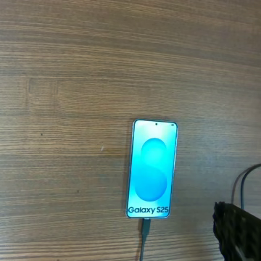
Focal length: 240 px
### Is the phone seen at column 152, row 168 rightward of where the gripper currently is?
yes

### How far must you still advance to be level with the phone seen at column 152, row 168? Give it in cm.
About 21.8 cm, forward only.

